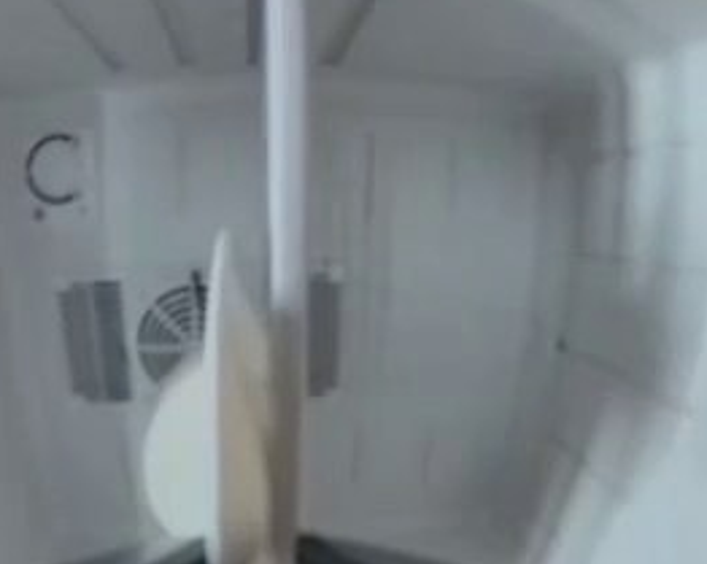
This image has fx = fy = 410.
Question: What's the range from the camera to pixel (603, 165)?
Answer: 235 mm.

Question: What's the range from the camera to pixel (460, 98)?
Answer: 265 mm.

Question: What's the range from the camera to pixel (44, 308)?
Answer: 215 mm.

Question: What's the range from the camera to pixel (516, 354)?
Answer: 300 mm.

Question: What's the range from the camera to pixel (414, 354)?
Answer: 281 mm.

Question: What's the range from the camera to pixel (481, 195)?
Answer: 276 mm.

